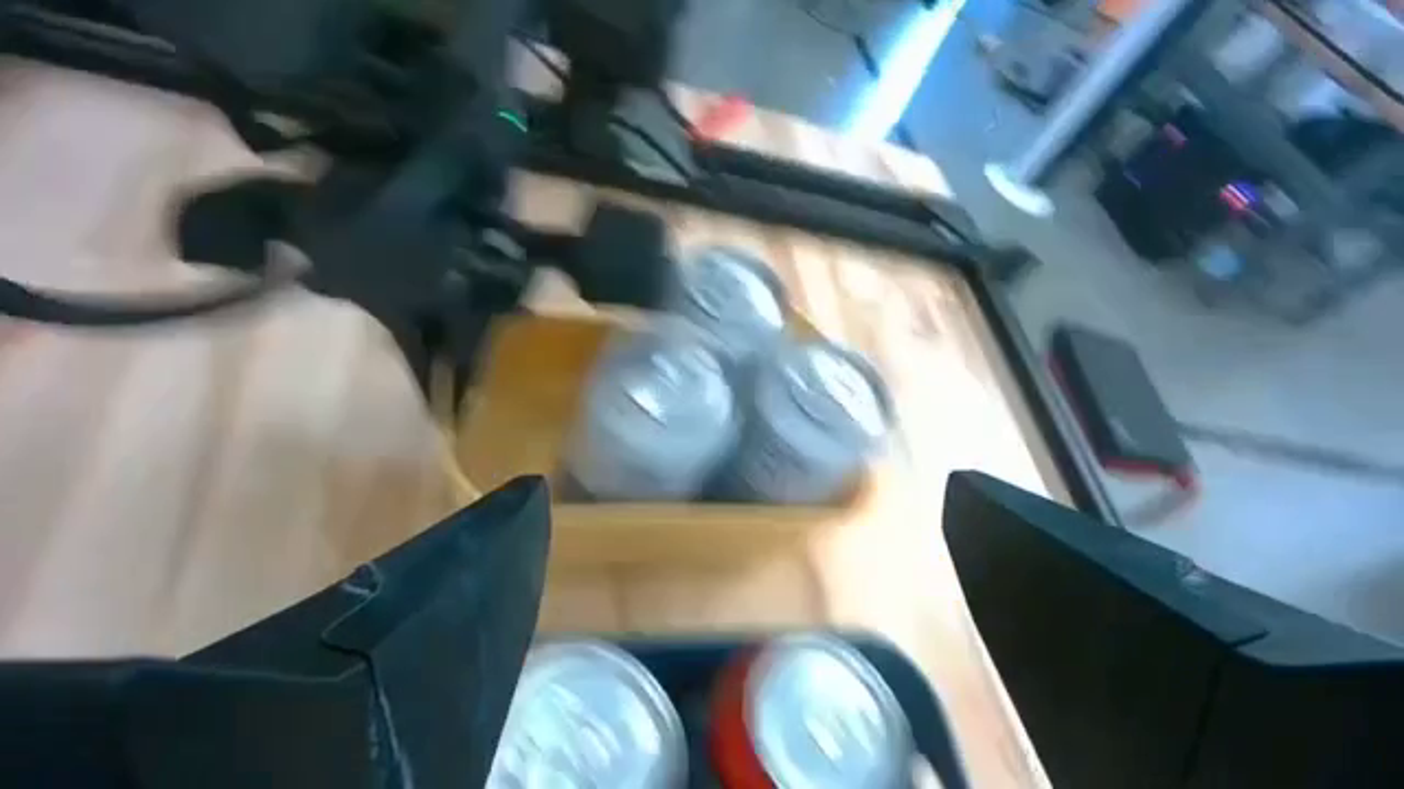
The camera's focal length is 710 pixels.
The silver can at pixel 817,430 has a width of 6 centimeters.
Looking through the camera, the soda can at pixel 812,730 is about 22 centimeters away.
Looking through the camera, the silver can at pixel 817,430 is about 30 centimeters away.
